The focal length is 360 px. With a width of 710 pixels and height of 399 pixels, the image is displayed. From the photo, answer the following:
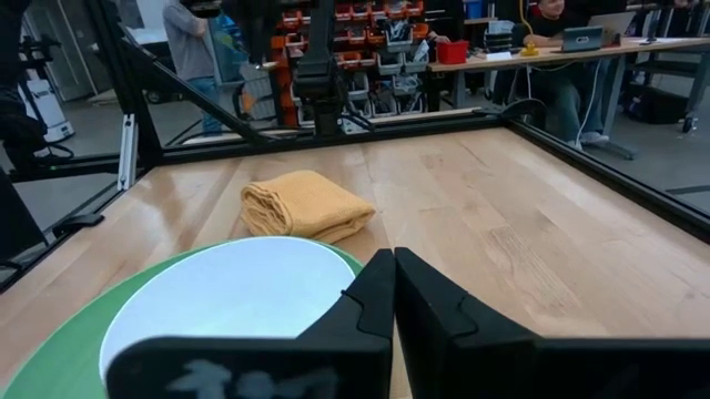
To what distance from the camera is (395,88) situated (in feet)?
7.56

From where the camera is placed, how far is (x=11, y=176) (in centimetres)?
68.2

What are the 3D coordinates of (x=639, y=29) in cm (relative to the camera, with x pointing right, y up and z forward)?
(233.2, 141.6, 291.8)

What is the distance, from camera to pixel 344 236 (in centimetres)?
40.4

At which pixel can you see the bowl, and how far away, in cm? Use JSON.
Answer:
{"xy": [234, 294], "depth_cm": 29.1}

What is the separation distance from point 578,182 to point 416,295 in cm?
50.0

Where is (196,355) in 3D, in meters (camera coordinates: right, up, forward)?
(-0.016, -0.015, 0.034)

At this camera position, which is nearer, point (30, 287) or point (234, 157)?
point (30, 287)

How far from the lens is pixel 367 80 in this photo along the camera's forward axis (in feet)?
7.63

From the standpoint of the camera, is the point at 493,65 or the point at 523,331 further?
the point at 493,65

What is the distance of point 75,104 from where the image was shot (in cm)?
540.7

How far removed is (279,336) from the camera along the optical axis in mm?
273

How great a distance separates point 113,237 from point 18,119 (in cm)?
41.0

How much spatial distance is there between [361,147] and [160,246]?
15.95 inches

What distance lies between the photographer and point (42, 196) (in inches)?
114.70

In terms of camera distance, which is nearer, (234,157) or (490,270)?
(490,270)

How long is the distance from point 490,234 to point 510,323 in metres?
0.35

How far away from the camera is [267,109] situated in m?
2.65
